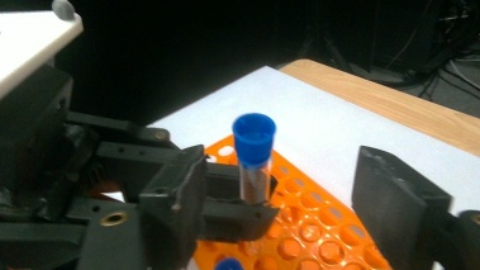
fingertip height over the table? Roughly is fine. 0.16 m
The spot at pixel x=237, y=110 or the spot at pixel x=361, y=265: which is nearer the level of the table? the spot at pixel x=237, y=110
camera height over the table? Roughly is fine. 0.24 m
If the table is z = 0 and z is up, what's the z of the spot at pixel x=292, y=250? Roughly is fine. 0.05 m
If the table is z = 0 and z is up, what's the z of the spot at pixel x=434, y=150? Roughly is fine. 0.00 m
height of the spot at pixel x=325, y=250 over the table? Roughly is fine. 0.05 m
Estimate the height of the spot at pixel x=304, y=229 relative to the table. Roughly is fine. 0.05 m
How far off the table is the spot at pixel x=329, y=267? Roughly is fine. 0.05 m
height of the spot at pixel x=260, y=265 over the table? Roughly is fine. 0.05 m
